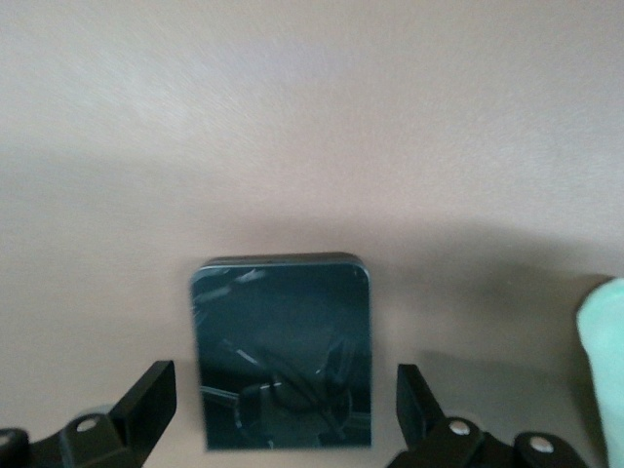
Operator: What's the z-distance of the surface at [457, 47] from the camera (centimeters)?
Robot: 15.3 centimeters
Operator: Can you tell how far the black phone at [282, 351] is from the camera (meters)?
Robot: 0.155 meters
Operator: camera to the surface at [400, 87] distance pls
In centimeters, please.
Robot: 15.6 centimeters
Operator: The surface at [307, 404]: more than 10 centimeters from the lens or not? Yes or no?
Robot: yes
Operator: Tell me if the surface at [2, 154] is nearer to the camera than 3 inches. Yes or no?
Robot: no
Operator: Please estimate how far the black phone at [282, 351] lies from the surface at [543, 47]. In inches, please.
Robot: 6.5 inches
